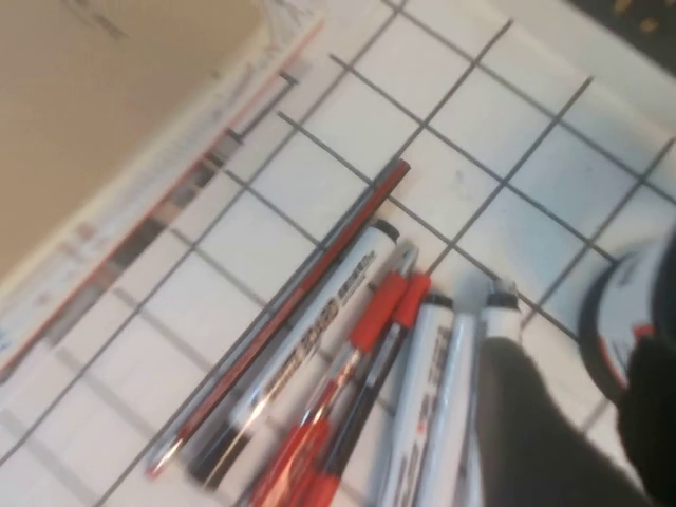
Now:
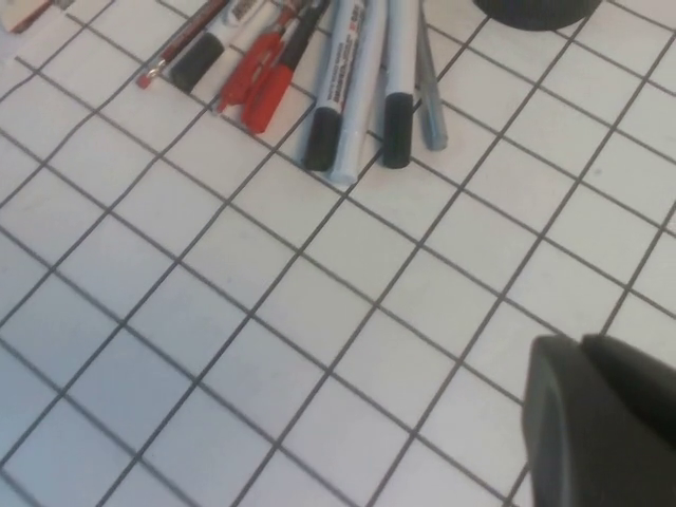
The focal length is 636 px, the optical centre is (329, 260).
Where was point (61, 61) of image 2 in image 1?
[56, 423]
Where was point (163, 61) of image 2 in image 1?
[177, 443]
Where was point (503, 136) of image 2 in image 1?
out of view
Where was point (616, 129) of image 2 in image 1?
out of view
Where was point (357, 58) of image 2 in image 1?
[425, 476]
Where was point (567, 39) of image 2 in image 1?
out of view
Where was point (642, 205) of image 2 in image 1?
out of view
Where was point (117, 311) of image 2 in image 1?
out of view
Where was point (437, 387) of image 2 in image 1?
out of view
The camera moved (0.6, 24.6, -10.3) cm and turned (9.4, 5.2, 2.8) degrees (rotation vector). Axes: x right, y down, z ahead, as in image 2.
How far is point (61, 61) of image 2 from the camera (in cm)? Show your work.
Same point in image 1: (56, 423)
Lens distortion: small
With the camera's turn undone = (56, 423) rotated by (-9.4, -5.2, -2.8) degrees = (-23, 567)
Shift in y = 567 − 61 = 506 px
Pixels from centre = 567 − 260 = 307 px
Depth = (focal length × move down − pixels from centre × move ahead) ÷ shift = (636 × 24.6 − 307 × (-10.3)) ÷ 506 = (15645.6 − (-3162.1)) ÷ 506 = 18807.7 ÷ 506 = 37.2 cm
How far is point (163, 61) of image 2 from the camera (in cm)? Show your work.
Same point in image 1: (177, 443)
Lens distortion: small
With the camera's turn undone = (177, 443) rotated by (-9.4, -5.2, -2.8) degrees = (115, 579)
Shift in y = 579 − 61 = 518 px
Pixels from centre = 579 − 260 = 319 px
Depth = (focal length × move down − pixels from centre × move ahead) ÷ shift = (636 × 24.6 − 319 × (-10.3)) ÷ 518 = (15645.6 − (-3285.7)) ÷ 518 = 18931.3 ÷ 518 = 36.5 cm
